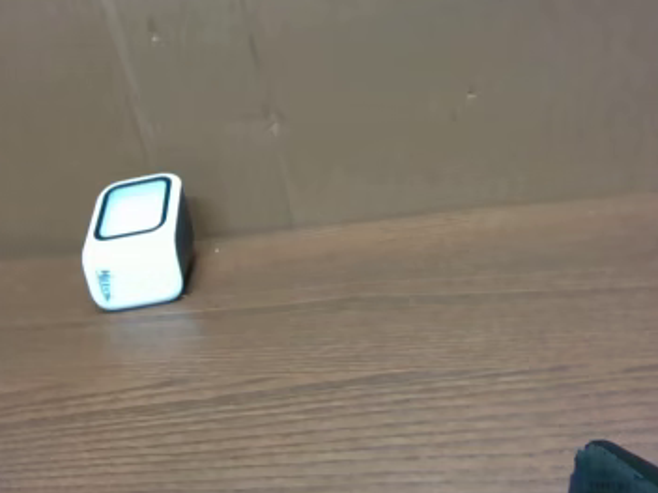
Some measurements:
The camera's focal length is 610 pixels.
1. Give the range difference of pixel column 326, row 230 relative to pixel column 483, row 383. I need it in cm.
25.6 cm
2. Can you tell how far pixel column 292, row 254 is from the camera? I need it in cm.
59.8 cm
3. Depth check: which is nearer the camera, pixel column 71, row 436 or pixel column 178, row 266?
Pixel column 71, row 436
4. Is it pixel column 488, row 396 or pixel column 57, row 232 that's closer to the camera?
Pixel column 488, row 396
